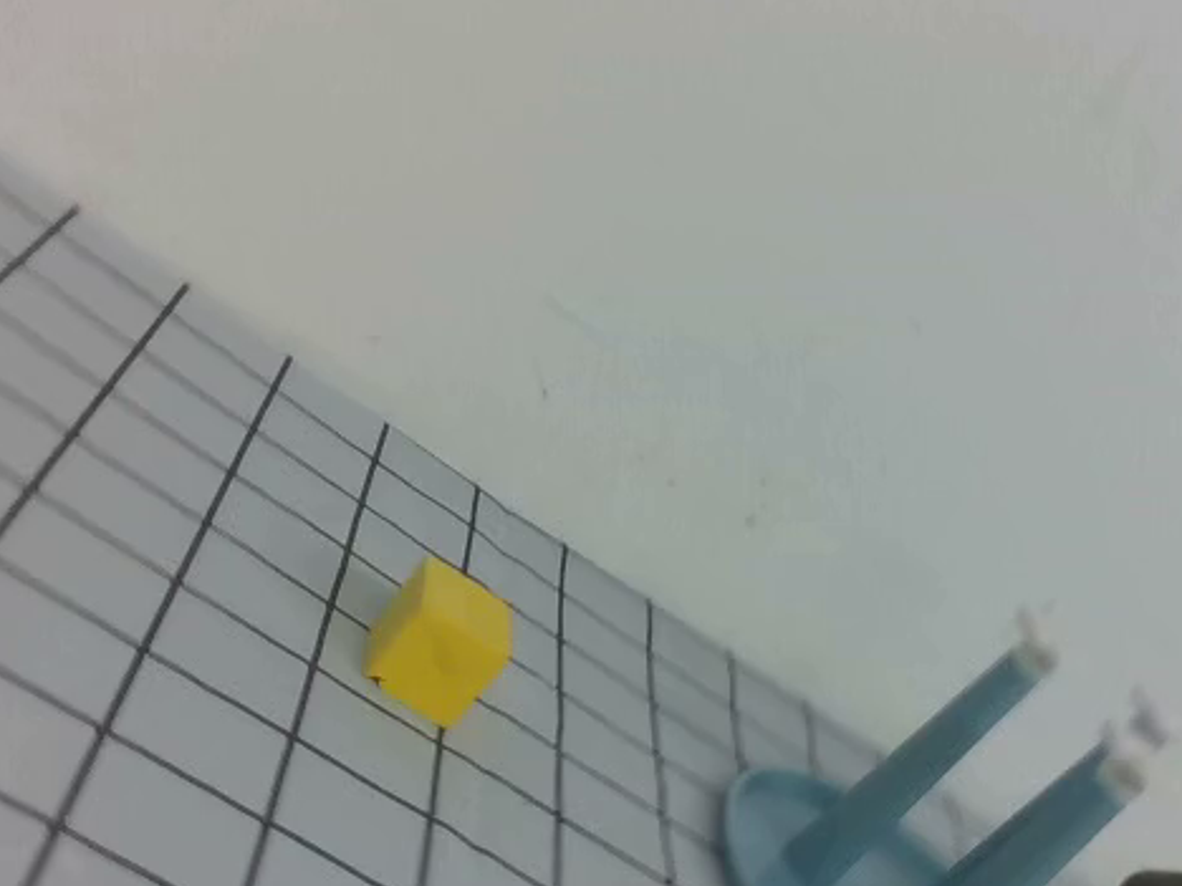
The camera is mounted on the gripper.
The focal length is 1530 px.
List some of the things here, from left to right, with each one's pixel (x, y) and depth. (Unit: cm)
- yellow cube: [443, 639]; 50.5 cm
- white object: [1130, 753]; 51.4 cm

